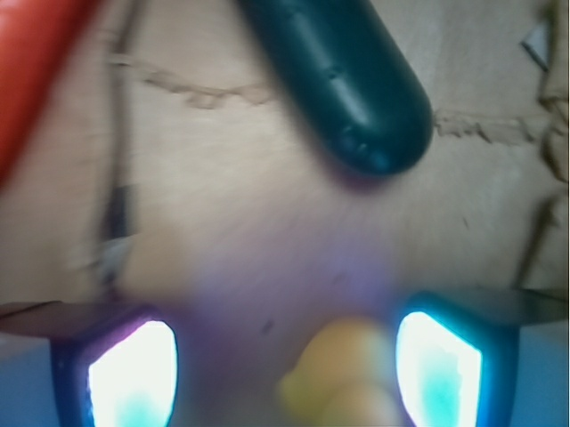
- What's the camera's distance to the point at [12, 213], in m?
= 0.077
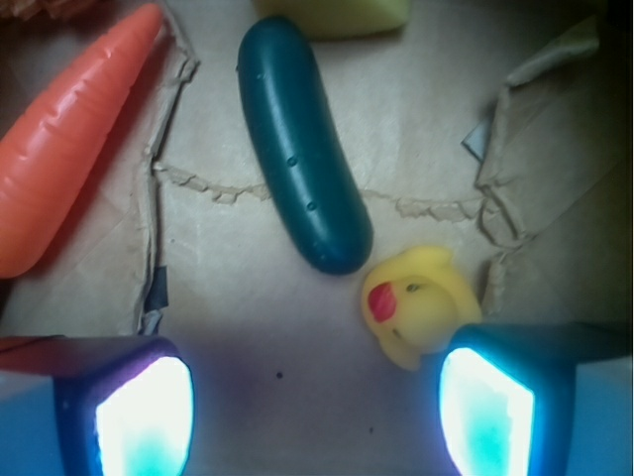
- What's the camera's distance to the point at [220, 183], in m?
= 0.105
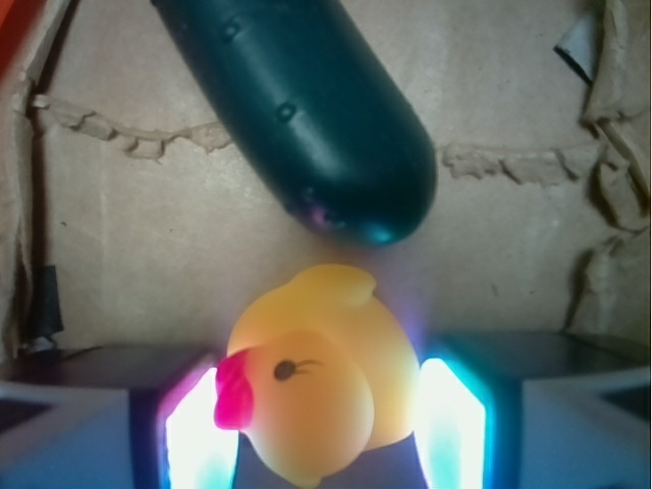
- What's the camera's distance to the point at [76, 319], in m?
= 0.064
